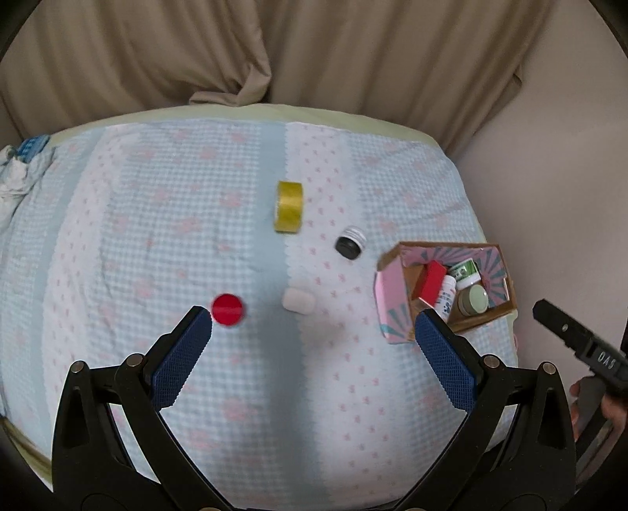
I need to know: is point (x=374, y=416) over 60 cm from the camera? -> No.
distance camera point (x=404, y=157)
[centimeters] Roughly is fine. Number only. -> 66
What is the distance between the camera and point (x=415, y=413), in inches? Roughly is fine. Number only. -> 14
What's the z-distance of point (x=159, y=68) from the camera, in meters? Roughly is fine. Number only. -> 0.50
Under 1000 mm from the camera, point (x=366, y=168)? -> Yes.
